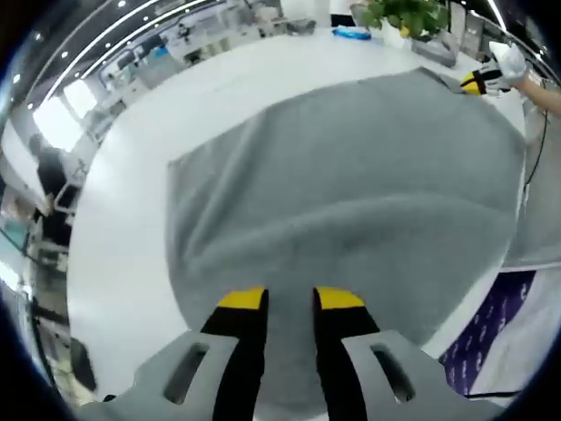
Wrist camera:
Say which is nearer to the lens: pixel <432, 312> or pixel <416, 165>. Pixel <432, 312>
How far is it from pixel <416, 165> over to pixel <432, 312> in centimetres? 15 cm
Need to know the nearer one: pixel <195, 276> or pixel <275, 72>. Pixel <195, 276>
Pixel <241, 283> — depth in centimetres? 15 cm
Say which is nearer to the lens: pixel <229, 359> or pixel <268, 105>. Pixel <229, 359>
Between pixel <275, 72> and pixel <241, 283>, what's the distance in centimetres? 45 cm
